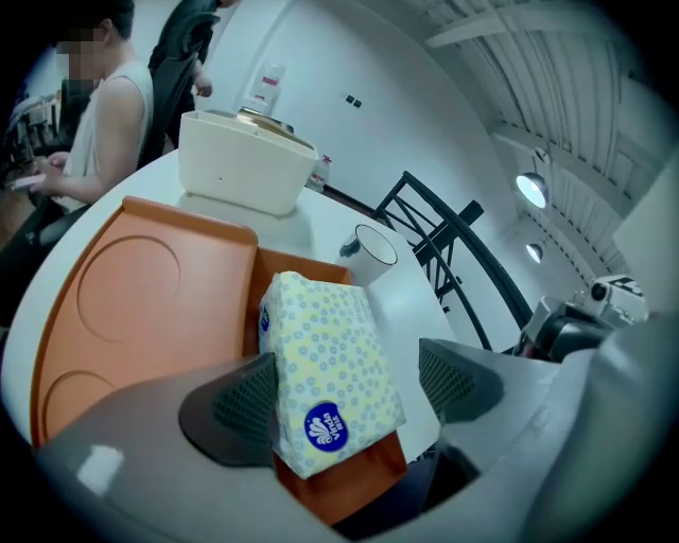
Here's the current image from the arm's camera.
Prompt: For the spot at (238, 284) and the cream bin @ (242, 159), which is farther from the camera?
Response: The cream bin @ (242, 159)

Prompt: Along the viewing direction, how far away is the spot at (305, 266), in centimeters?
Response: Approx. 18.2 cm

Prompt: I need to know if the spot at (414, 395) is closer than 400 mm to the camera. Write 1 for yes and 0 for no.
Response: 1

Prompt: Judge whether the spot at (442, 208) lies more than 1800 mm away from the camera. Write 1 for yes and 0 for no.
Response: 0

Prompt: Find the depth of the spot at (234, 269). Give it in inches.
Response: Approx. 4.5 in

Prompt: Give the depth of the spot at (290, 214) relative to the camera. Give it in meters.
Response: Approx. 0.307 m

